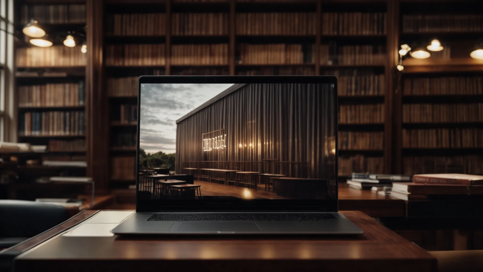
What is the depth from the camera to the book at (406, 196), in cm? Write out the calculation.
Edge pixels: (390, 194), (427, 199)
Physical size parallel to the image plane ≈ 16.9 cm
Apparent size = √((427 - 390)² + (199 - 194)²) = 37 px
Focal length ≈ 290 px
Distance from the camera = focal length · physical size / apparent size = 290 · 16.9 / 37 = 132.5 cm
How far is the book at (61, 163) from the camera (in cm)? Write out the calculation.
Edge pixels: (42, 163), (87, 164)
Physical size parallel to the image plane ≈ 36.5 cm
Apparent size = √((87 - 42)² + (164 - 163)²) = 45 px
Distance from the camera = focal length · physical size / apparent size = 290 · 36.5 / 45 = 235.2 cm
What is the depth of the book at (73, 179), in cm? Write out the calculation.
Edge pixels: (49, 179), (92, 179)
Physical size parallel to the image plane ≈ 30.3 cm
Apparent size = 92 - 49 = 43 px
Distance from the camera = focal length · physical size / apparent size = 290 · 30.3 / 43 = 204.3 cm
